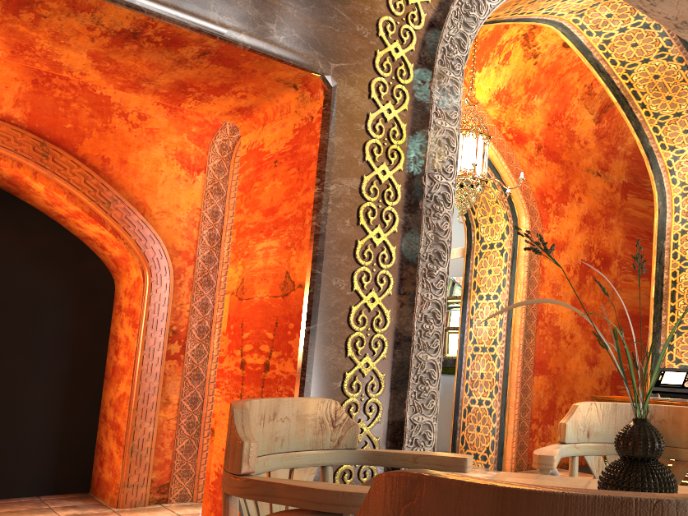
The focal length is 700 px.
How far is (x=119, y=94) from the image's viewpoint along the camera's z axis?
6.52 meters

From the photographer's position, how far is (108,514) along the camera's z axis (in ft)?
19.7

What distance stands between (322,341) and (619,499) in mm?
3005

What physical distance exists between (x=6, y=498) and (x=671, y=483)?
6.35m

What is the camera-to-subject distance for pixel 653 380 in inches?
63.0

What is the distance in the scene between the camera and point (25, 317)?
683 centimetres

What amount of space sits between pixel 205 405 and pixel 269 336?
9.42 ft

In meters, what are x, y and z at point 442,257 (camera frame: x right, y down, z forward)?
(0.54, 0.00, 3.90)

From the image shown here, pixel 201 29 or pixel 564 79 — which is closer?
pixel 201 29

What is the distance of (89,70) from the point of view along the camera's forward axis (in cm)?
415

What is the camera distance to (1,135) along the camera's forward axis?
6080mm

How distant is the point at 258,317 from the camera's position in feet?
13.5

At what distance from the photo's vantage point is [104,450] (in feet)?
22.0

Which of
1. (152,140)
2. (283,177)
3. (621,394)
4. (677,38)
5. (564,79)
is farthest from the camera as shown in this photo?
(621,394)

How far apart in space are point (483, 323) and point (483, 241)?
112cm

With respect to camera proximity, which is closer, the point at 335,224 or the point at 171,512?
the point at 335,224

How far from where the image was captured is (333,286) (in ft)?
12.1

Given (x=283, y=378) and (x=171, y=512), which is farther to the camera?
(x=171, y=512)

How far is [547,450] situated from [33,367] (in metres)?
5.52

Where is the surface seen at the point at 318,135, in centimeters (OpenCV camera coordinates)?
(-13, -62, 380)

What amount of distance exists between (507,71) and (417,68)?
15.5ft

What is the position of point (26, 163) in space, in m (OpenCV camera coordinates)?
(-2.32, -0.70, 6.15)

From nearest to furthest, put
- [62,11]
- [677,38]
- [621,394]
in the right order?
[62,11] → [677,38] → [621,394]
